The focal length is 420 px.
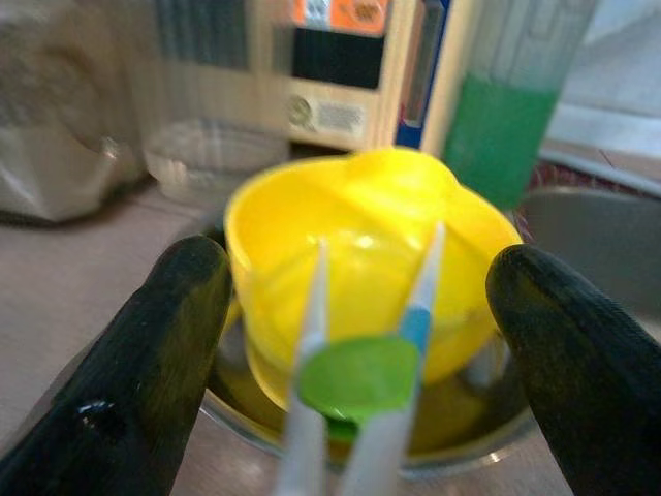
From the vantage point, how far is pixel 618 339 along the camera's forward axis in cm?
6.4

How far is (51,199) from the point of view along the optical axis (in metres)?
0.205

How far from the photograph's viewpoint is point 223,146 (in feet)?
0.815

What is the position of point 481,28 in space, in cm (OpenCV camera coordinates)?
(8.3, -11.9, 22.7)

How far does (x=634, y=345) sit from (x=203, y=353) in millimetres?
74

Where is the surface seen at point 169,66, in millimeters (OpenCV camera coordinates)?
(-83, -92, 215)

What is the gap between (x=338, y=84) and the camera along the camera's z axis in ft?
0.848

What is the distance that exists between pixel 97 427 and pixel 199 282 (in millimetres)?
32

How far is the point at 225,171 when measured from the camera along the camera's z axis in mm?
248

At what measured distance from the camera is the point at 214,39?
21.6 cm

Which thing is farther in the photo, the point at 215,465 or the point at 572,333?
the point at 215,465

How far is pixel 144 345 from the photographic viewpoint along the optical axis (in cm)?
6.3

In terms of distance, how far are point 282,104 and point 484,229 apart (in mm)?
164

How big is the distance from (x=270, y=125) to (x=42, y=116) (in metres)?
0.122

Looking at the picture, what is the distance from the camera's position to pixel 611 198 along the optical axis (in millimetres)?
348

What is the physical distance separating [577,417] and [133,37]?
23.1 centimetres

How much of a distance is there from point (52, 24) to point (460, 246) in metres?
0.193

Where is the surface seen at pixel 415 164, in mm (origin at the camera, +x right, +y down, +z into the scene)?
(39, -37, 193)

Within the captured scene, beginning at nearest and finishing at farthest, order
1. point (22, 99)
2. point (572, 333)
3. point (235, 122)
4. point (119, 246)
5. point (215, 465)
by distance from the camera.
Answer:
1. point (572, 333)
2. point (215, 465)
3. point (22, 99)
4. point (119, 246)
5. point (235, 122)

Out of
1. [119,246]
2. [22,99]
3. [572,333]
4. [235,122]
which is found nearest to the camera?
[572,333]

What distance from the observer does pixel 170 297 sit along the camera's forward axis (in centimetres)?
7.3

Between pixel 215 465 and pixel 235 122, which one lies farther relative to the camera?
pixel 235 122

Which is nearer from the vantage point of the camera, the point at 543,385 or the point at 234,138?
the point at 543,385
